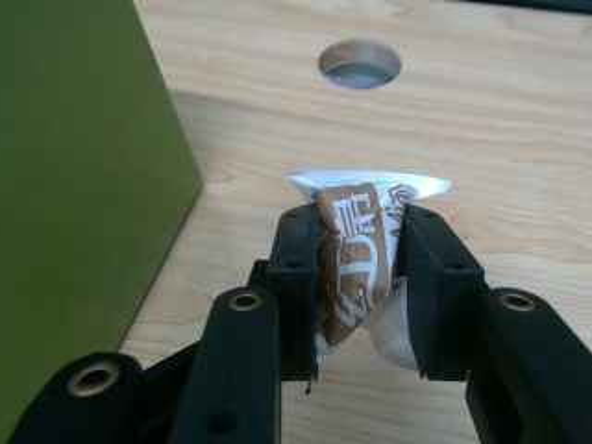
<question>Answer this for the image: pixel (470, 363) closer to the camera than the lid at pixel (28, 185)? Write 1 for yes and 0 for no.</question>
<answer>1</answer>
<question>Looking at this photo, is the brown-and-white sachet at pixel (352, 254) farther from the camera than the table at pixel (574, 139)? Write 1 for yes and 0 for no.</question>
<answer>0</answer>
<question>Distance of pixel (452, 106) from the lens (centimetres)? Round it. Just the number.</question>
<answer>22</answer>
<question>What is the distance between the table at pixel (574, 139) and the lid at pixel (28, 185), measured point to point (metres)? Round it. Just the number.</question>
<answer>0.23</answer>
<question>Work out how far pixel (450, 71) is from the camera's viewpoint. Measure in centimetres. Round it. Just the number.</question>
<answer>23</answer>
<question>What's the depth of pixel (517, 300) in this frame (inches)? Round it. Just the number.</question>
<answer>3</answer>
